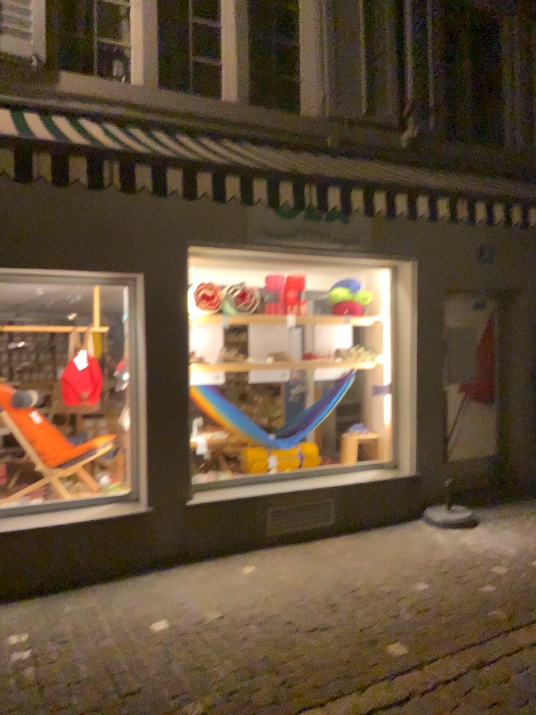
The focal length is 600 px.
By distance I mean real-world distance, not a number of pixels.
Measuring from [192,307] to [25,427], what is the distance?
1516mm

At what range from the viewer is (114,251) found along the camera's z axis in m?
4.43

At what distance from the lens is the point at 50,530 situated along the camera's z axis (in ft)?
13.6

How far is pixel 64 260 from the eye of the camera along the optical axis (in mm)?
4273

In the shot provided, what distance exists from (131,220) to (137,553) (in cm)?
246

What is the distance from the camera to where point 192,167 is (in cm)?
336

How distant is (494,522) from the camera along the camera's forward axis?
4.95 m

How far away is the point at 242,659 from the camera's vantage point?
10.6 feet

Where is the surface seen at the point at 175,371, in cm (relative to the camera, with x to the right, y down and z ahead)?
(-72, 17, 473)

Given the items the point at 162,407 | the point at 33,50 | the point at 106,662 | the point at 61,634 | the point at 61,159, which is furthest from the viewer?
the point at 162,407

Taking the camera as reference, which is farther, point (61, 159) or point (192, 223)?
point (192, 223)

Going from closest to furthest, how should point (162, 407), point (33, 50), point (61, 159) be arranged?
point (61, 159) → point (33, 50) → point (162, 407)

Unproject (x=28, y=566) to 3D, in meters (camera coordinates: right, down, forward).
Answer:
(-1.63, 1.48, 4.09)

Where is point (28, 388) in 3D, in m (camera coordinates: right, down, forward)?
(-1.77, 0.29, 4.45)

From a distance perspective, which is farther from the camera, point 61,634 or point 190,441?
point 190,441

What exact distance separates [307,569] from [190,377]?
1665 mm

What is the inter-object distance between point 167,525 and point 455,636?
217 centimetres

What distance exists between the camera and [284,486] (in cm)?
497

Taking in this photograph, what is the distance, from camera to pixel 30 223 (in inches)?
163

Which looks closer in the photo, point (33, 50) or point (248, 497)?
point (33, 50)

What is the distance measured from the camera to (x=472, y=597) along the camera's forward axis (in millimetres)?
3879

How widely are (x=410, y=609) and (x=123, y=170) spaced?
311 centimetres

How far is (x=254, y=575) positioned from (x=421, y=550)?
1307 millimetres
